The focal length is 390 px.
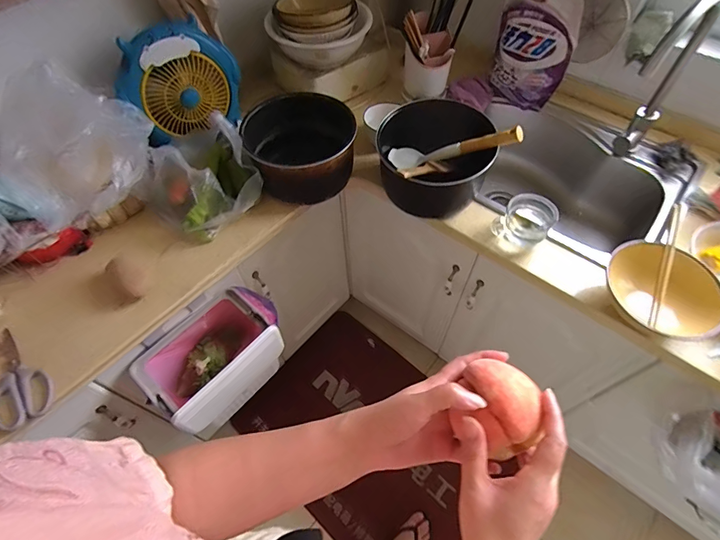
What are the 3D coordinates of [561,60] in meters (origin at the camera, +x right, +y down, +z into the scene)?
(0.452, -0.470, 0.882)

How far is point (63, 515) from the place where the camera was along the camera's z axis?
19.0 cm

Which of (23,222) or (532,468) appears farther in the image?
(23,222)

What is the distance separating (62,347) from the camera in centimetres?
67.5

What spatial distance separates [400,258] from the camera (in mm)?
1195

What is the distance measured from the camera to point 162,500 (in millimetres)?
314

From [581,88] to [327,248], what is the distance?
76.8 cm

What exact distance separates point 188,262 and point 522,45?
0.890 meters

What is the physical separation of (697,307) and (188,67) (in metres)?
1.106

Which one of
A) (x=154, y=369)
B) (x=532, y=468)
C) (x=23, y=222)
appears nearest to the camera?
(x=532, y=468)

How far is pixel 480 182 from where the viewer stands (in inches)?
29.90

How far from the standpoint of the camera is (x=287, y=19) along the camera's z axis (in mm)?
886

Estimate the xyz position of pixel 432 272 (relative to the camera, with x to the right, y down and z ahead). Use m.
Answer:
(0.216, 0.007, 1.172)

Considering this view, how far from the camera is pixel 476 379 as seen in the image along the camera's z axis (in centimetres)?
35.4

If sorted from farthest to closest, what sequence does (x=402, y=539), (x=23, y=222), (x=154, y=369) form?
1. (x=402, y=539)
2. (x=154, y=369)
3. (x=23, y=222)

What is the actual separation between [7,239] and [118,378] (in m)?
0.302

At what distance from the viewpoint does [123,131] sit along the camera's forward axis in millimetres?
720

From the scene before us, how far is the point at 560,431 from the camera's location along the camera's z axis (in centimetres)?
32.2

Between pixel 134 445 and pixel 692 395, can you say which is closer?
pixel 134 445

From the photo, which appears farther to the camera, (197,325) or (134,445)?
(197,325)

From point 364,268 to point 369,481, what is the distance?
2.163 feet

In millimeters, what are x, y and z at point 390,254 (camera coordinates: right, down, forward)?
(93, -46, 1200)

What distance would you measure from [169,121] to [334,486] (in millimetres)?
815
